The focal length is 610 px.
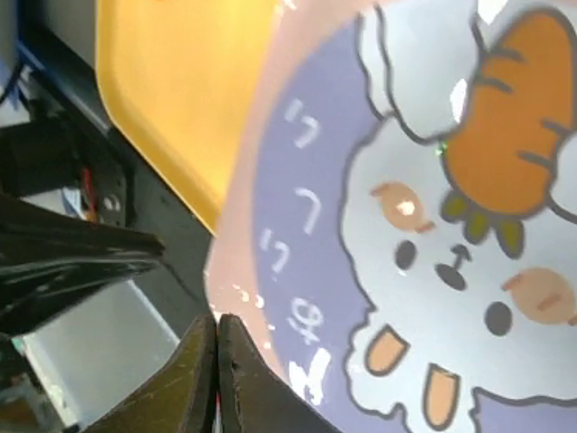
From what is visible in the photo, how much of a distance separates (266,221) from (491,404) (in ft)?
0.324

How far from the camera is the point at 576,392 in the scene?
0.147 meters

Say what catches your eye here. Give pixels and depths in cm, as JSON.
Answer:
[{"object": "tin lid", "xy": [481, 225], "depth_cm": 15.8}]

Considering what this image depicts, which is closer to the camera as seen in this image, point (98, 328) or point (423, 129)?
point (423, 129)

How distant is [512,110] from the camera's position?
0.475 feet

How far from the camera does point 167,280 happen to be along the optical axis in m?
0.446

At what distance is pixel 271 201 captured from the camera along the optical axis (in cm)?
22.0

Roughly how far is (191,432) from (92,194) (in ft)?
1.502

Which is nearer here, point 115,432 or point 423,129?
point 115,432

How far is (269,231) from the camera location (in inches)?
8.84

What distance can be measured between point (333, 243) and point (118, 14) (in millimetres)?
272

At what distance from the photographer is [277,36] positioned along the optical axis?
0.199 meters

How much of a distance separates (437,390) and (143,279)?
34.2 centimetres

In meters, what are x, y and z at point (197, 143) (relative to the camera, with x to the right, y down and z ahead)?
(-0.055, -0.044, 0.365)

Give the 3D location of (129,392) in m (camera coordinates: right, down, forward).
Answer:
(-0.161, 0.177, 0.593)

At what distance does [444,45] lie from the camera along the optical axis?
15.4cm

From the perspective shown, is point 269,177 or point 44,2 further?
point 44,2

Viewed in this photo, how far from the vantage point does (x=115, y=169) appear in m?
0.457
